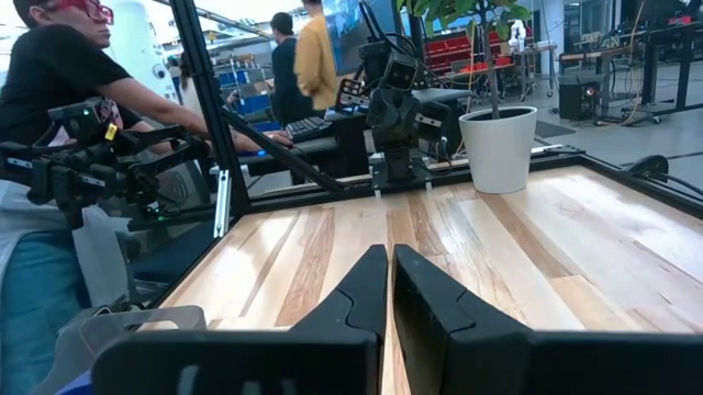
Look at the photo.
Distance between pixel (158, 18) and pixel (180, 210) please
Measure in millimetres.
Approximately 4282 millimetres.

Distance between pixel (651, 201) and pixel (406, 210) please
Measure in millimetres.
Approximately 374 millimetres.

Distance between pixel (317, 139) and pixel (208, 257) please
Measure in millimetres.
Approximately 740 millimetres.

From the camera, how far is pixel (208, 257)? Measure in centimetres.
The camera is 62 centimetres from pixel (208, 257).

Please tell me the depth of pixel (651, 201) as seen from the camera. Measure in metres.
The depth is 0.52 metres.

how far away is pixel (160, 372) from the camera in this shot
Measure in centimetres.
4 centimetres or so.

